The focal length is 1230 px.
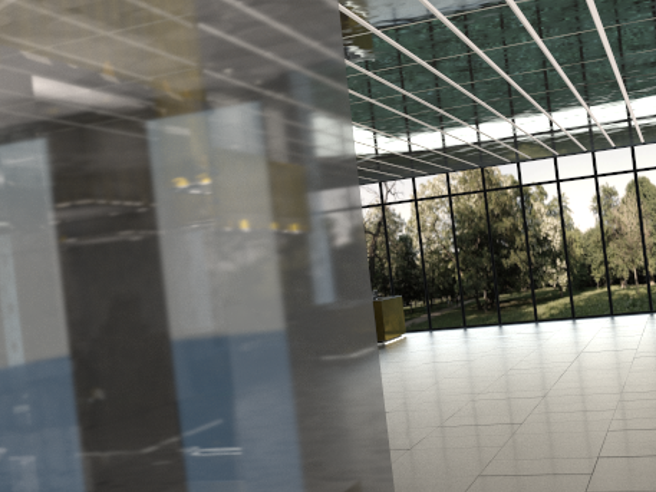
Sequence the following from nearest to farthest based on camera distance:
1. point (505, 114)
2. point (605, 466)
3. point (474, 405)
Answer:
point (605, 466)
point (474, 405)
point (505, 114)

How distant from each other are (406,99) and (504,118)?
289 inches

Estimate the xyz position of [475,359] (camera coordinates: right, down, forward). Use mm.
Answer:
(3524, 2944, 34098)

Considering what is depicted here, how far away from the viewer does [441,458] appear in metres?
17.4

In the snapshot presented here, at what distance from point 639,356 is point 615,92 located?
5.90 metres

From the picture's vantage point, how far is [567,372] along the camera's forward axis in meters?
28.4

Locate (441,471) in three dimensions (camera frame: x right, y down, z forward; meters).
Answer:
(1.31, 2.81, 16.32)

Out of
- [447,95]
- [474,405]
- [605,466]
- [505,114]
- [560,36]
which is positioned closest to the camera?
[605,466]

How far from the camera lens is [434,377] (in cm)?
2961

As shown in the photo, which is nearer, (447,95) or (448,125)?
(447,95)

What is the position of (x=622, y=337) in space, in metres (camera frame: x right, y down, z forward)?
(7.50, 2.57, 37.39)

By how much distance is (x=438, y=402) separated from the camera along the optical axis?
80.0 feet

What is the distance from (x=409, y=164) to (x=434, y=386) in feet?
56.1

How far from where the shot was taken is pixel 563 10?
19.3 metres

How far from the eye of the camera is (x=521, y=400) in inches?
930

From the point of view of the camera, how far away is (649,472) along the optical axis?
1537cm

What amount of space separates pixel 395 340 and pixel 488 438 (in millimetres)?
26685

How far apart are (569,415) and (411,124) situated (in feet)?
38.5

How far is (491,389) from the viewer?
85.3ft

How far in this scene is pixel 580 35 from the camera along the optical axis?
21.7 m

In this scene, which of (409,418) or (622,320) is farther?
(622,320)

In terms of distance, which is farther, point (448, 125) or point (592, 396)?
point (448, 125)

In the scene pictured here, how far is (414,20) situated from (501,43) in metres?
3.53
